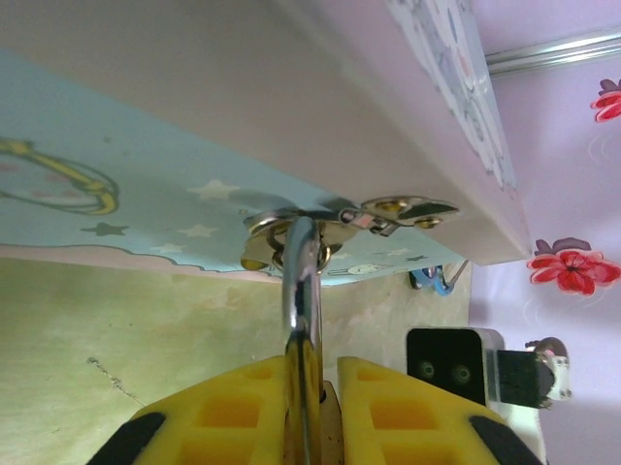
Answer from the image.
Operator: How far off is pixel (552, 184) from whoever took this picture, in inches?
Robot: about 24.3 inches
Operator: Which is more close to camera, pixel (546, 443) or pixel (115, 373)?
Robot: pixel (115, 373)
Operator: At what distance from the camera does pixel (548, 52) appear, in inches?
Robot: about 25.2 inches
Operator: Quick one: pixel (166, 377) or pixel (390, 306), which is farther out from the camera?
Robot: pixel (390, 306)
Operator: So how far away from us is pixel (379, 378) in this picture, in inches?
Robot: about 3.0 inches
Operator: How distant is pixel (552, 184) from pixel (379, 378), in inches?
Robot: about 26.4 inches
